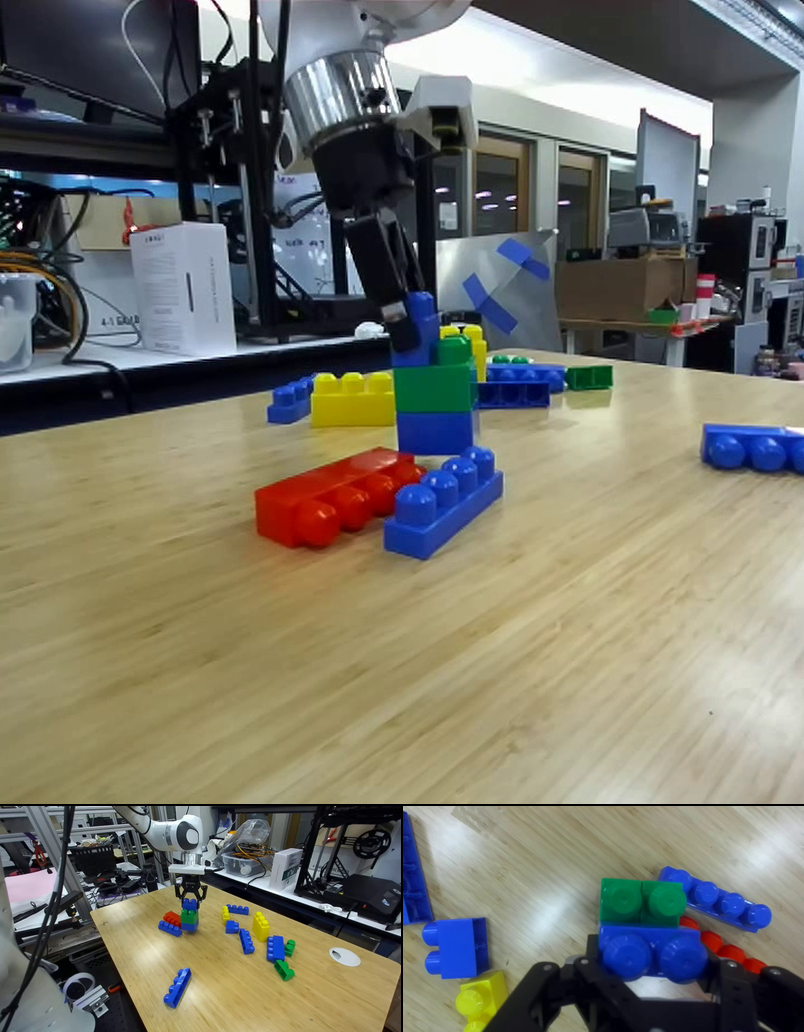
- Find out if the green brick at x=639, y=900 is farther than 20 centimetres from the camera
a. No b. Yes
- a
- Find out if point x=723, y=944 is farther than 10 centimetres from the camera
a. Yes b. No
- a
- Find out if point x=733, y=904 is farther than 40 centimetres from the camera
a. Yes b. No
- b
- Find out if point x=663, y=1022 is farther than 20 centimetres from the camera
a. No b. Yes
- a
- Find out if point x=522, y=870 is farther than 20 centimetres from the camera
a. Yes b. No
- a
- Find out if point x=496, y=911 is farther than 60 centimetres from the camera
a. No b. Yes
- a
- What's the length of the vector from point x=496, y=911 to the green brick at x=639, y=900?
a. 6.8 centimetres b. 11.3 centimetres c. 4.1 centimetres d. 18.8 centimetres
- d
